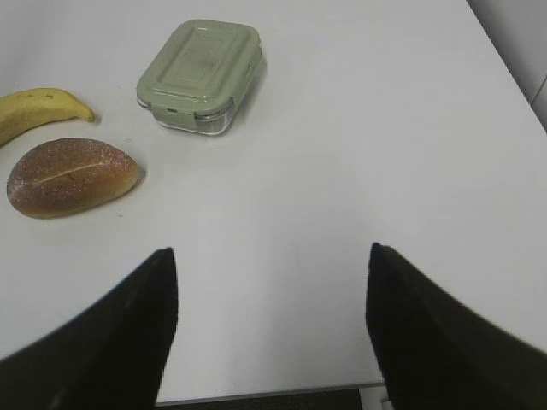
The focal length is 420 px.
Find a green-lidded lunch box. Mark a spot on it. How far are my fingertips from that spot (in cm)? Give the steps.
Where the fingertips would meet: pixel (271, 277), depth ~ 12.1 cm
Green-lidded lunch box: pixel (201, 73), depth ~ 42.5 cm
Forward = object depth - fingertip depth = 42.5 - 12.1 = 30.4 cm
Right of the fingertips ~ -7.4 cm
Down from the fingertips ~ -14.2 cm
Total distance = sqrt(forward**2 + right**2 + down**2) = sqrt(30.4**2 + (-7.4)**2 + (-14.2)**2) = 34.4 cm
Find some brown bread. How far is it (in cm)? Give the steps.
Position in the image: (73, 177)
Edge pixels: (60, 138), (85, 211)
Span in pixels = sqrt((85 - 60)**2 + (211 - 138)**2) = 77 px
True span ~ 7.0 cm
Distance = focal length * true span / span in pixels = 420 * 7.0 / 77 = 38.2 cm
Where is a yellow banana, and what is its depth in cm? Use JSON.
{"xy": [39, 109], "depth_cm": 45.1}
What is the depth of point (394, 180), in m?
0.413
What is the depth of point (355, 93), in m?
0.485
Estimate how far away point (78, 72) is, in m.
0.520
